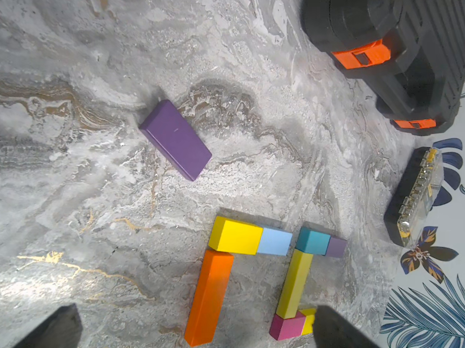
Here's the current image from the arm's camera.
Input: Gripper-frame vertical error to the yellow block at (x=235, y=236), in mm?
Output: For the arm to point straight at the yellow block at (x=235, y=236), its up/down shift in the gripper's own frame is 71 mm down.
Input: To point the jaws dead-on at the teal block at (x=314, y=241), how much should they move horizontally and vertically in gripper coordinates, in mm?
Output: To line the gripper up with the teal block at (x=314, y=241) in its own frame, it should move 163 mm to the right and 136 mm down.
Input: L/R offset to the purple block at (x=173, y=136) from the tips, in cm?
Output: 1.8 cm to the left or so.
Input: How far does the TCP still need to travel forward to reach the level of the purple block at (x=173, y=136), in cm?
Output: About 12.3 cm.
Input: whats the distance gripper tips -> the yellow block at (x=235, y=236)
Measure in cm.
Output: The fingertips are 15.9 cm from the yellow block at (x=235, y=236).
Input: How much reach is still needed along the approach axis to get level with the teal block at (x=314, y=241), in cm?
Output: About 20.9 cm, forward only.
